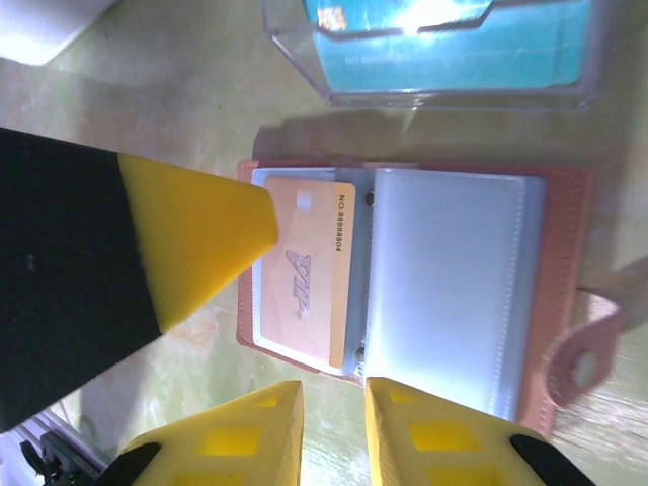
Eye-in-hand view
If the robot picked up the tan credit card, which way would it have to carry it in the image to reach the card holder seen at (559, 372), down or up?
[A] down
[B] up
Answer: [A] down
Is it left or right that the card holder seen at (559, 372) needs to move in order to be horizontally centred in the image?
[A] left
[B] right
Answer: [A] left
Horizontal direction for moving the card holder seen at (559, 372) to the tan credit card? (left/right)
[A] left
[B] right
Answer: [A] left
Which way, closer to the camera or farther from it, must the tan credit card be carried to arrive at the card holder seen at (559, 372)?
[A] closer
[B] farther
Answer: [A] closer
